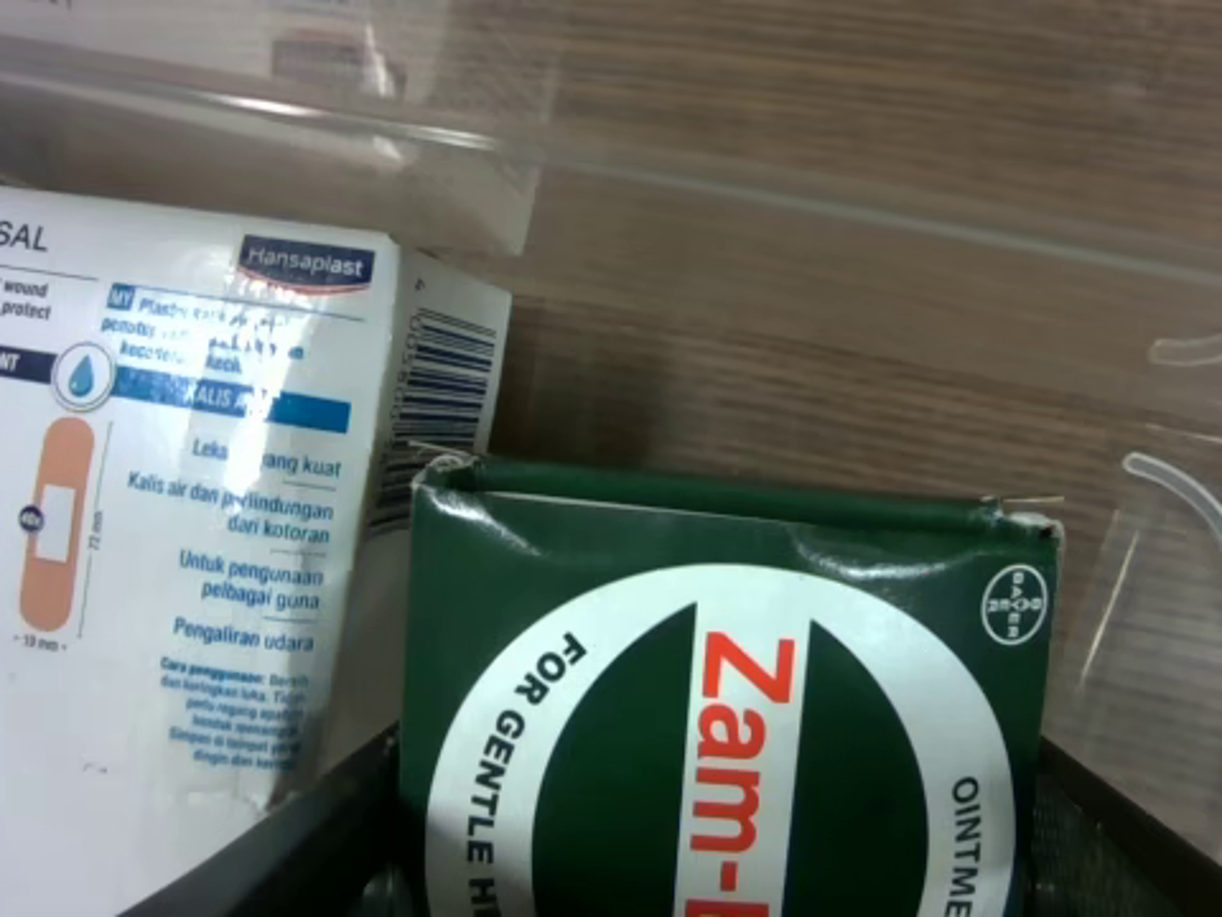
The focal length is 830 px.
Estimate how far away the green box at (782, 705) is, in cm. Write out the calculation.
Actual size: about 5.7 cm
Edges: (407, 684), (1040, 720)
Apparent size = sqrt((1040 - 407)^2 + (720 - 684)^2) = 634 px
Distance from the camera = focal length * actual size / apparent size = 830 * 5.7 / 634 = 7.5 cm
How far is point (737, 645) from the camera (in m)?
0.073
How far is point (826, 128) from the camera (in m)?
0.127
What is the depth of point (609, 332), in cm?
13.1
